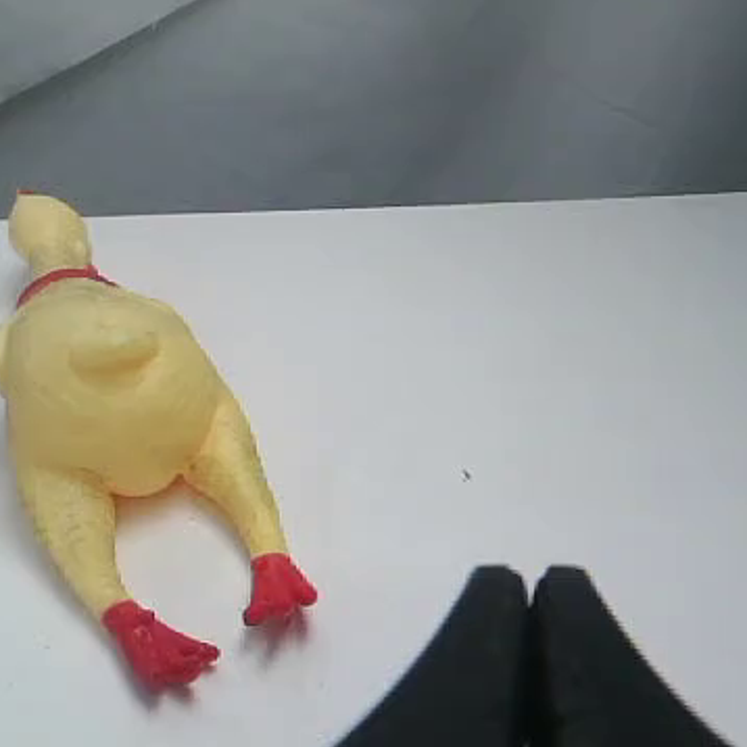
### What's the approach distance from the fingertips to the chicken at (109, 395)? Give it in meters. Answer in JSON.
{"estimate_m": 0.261}

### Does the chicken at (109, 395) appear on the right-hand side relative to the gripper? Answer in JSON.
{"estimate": false}

